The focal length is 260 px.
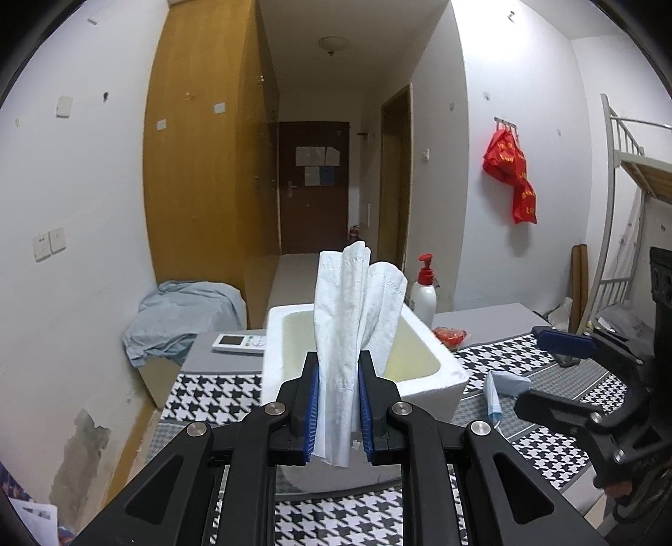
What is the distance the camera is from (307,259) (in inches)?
143.90

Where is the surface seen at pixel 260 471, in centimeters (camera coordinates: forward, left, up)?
(5.3, 2.0, -4.7)

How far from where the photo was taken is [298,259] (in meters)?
3.70

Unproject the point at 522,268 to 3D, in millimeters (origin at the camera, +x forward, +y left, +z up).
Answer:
(1519, -1331, 173)

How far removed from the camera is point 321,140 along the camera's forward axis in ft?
10.88

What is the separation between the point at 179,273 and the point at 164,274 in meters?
0.11

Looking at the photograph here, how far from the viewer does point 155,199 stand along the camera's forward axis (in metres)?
1.12

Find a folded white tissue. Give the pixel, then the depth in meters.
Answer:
(353, 319), 0.123 meters

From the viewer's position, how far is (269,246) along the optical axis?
2.58 metres

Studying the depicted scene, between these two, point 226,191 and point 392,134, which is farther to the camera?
point 392,134

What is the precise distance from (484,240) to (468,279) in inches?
10.66

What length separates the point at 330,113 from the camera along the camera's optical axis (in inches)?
124.28

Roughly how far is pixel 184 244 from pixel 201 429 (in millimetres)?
1489

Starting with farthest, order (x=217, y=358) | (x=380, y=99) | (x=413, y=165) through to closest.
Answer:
(x=380, y=99) → (x=413, y=165) → (x=217, y=358)

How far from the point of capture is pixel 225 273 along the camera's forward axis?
1.38 metres

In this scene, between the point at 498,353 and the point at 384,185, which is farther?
the point at 384,185

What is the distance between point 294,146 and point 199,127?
2.62m

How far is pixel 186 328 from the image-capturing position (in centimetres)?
98.0
